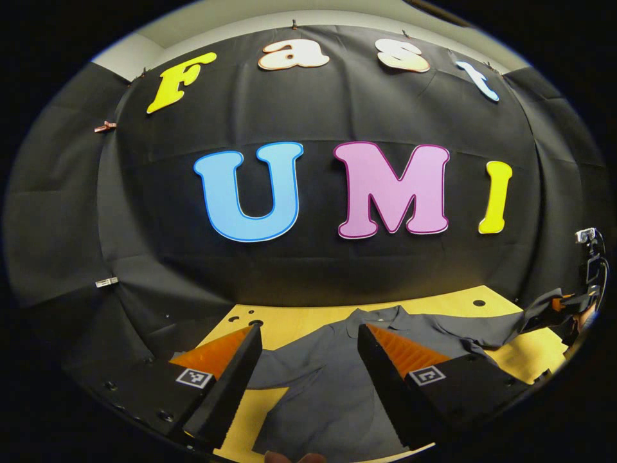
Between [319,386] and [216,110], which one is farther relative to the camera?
[216,110]

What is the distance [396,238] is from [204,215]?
60.9 centimetres

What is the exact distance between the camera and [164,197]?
57.8 cm

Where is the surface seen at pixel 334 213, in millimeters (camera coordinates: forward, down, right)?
(584, -58, 75)

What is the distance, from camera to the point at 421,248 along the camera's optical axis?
1.959ft

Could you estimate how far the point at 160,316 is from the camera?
0.610 meters

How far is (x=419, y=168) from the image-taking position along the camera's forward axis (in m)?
0.513

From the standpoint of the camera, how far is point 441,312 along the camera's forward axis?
56.1 cm

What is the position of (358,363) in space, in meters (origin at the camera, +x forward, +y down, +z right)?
(0.392, 0.359, 0.122)

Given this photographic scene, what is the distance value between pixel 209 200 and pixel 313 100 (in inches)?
18.47

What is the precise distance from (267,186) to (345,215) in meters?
0.245

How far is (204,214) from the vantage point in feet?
1.955

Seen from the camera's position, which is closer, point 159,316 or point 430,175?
point 430,175

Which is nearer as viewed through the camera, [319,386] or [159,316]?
[319,386]

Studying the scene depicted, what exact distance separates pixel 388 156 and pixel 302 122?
269 mm

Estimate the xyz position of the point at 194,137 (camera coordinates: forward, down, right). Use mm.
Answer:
(528, -347, -367)

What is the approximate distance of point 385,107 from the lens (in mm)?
481

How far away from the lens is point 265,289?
0.690 m

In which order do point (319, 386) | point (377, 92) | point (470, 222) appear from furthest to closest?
1. point (470, 222)
2. point (377, 92)
3. point (319, 386)

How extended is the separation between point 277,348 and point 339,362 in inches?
7.29

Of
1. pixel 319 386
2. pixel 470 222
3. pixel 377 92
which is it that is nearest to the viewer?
pixel 319 386

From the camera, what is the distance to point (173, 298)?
26.04 inches

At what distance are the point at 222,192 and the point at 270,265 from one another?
30.5 centimetres
